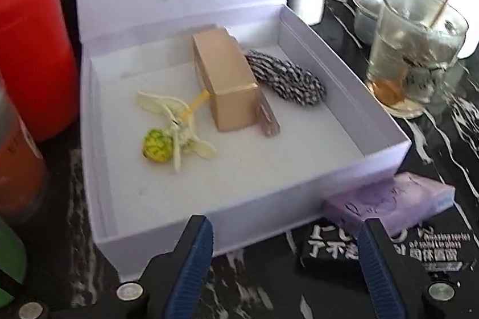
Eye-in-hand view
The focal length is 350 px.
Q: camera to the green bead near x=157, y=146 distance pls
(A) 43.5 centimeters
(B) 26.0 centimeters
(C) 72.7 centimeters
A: (B) 26.0 centimeters
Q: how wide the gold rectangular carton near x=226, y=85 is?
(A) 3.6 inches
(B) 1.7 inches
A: (B) 1.7 inches
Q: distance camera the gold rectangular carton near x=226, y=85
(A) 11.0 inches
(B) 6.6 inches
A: (A) 11.0 inches
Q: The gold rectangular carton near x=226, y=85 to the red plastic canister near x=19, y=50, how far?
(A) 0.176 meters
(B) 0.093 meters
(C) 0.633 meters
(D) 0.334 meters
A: (A) 0.176 meters
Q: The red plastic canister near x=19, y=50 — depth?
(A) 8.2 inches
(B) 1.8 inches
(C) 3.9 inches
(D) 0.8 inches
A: (A) 8.2 inches
